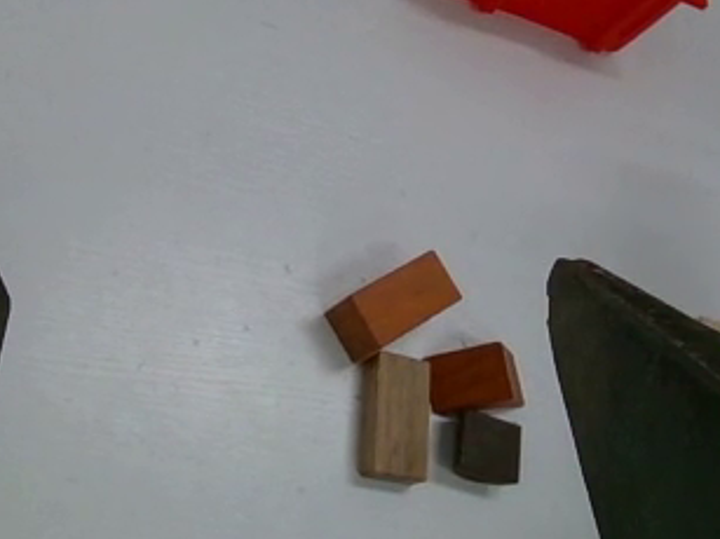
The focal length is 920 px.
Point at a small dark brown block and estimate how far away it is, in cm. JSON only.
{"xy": [484, 439], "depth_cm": 45.5}
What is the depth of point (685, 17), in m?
0.706
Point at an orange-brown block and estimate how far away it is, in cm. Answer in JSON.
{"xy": [390, 305], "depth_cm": 45.0}
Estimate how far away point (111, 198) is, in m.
0.444
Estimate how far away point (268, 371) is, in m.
0.440
